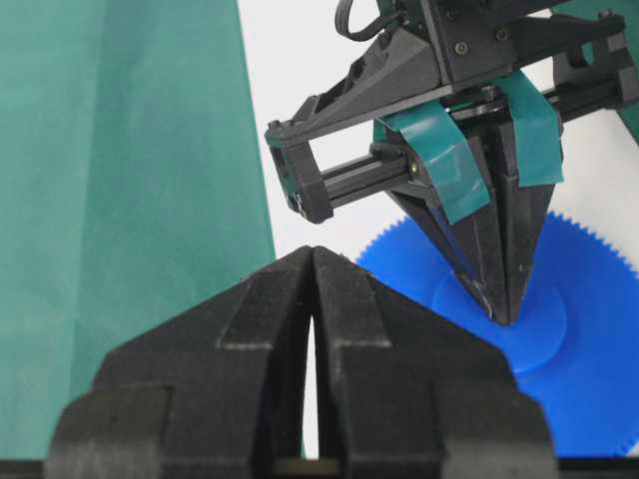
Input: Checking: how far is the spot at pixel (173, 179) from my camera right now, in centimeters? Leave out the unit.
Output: 43.9
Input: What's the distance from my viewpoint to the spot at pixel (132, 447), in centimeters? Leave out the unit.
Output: 6.1
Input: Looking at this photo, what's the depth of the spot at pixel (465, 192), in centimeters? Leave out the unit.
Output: 21.4
